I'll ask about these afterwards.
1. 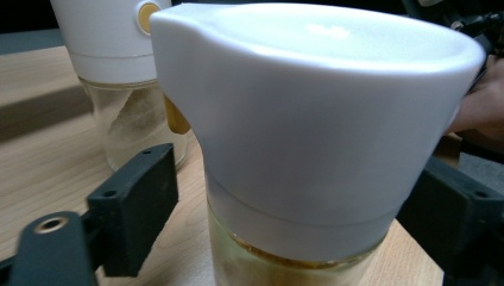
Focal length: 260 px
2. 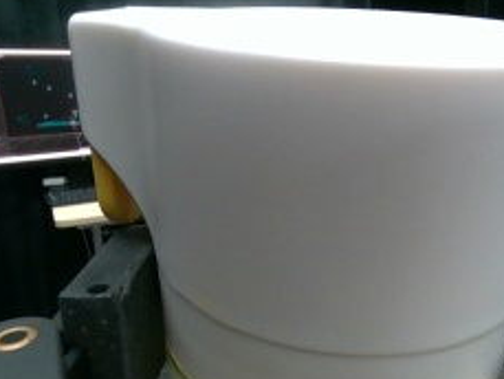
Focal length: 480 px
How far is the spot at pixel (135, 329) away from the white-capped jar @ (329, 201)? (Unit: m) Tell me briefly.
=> About 0.041 metres.
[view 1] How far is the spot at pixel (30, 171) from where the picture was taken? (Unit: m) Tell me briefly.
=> 0.159 metres, roughly.
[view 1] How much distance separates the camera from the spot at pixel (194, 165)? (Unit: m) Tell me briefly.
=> I'd say 0.177 metres.
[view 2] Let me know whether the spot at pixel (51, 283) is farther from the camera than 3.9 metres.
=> No.
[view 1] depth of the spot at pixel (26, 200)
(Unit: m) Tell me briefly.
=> Somewhere near 0.141 metres.
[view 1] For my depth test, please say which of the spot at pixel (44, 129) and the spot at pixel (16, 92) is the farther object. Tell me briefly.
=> Probably the spot at pixel (16, 92).
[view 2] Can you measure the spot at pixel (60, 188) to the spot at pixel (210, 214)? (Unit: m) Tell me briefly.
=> approx 1.627 metres
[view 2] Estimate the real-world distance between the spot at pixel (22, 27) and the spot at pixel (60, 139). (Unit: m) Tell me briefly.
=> ~0.472 metres
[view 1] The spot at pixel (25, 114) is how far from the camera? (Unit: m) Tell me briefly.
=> Estimated at 0.215 metres.
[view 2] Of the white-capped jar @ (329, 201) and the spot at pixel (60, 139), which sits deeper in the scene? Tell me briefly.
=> Farther: the spot at pixel (60, 139)
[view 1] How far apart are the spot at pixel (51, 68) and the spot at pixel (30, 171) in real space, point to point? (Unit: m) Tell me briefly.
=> Around 0.207 metres.
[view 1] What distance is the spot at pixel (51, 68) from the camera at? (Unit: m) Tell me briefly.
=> 0.305 metres, roughly.
